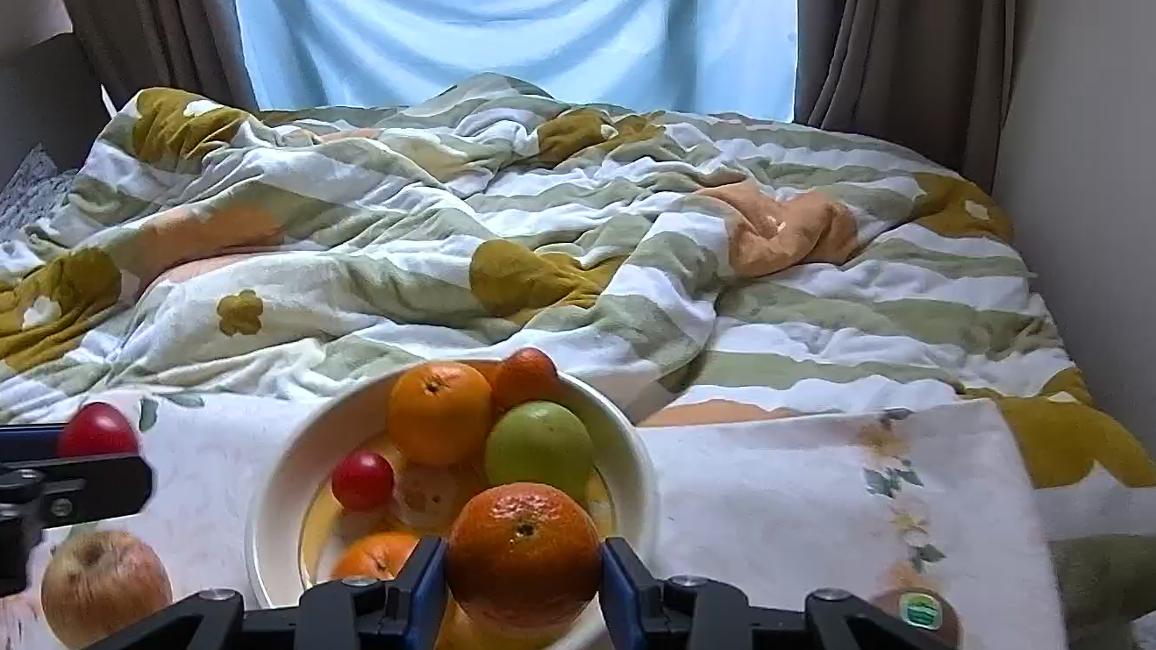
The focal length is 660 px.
(1) If someone meant to list the green apple seen at (539,450) and the little red fruit seen at (362,480) from right to left but mistakenly went left to right, which would they name first, the little red fruit seen at (362,480) or the green apple seen at (539,450)?
Solution: the little red fruit
(2) Would the little red fruit seen at (362,480) need a longer hook than the orange seen at (523,559) to pull it in to the camera?
Solution: yes
(3) If the russet apple seen at (105,588) rolls and bumps the green apple seen at (539,450), does the green apple seen at (539,450) get pushed right or left as the camera sees it?
Solution: right
(4) Held up as a printed transparency and seen from its reverse side, which side of the orange seen at (523,559) would the russet apple seen at (105,588) be on, right or left?
Solution: right
(5) With focus locked on the little red fruit seen at (362,480), does the orange seen at (523,559) sit behind the focus or in front of the focus?
Solution: in front of the focus
(6) If the little red fruit seen at (362,480) were knocked straight sideways toward the farther of the photo's left and right edges, which edge would it head for, right or left?
Solution: right
